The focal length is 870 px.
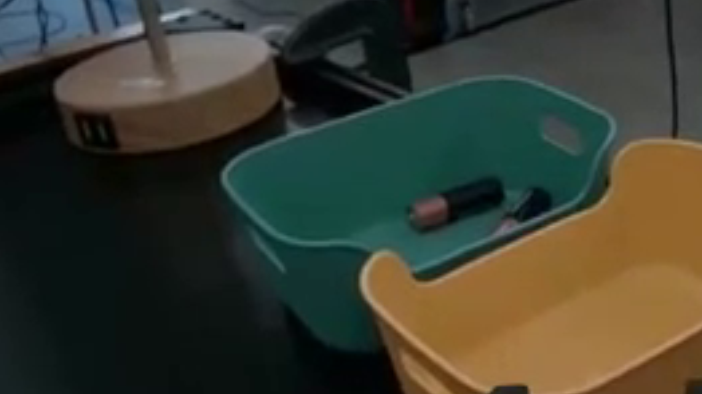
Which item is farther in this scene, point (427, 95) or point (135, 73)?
point (135, 73)

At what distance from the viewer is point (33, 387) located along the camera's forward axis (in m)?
0.37

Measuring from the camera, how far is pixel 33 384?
14.71 inches

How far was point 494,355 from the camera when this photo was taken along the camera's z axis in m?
0.33

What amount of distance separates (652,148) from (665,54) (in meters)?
2.65

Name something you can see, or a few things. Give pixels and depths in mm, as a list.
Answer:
- yellow bin [609,322]: 333 mm
- teal bin [381,188]: 429 mm
- black battery [464,199]: 430 mm

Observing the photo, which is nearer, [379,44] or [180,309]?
[180,309]

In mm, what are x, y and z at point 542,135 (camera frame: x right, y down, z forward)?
(93, -30, 414)

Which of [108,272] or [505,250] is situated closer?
[505,250]

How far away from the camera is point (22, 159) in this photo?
1.944 feet

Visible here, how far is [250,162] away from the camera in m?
0.39

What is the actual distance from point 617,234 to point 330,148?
13.7cm

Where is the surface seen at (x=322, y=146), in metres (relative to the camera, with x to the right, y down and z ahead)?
(-0.011, -0.023, 0.409)

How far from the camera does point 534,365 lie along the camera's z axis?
0.32 m

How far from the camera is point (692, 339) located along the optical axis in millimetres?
238

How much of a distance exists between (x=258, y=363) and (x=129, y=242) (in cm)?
13.9

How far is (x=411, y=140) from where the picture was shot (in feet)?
1.40

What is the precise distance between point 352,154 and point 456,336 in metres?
0.12
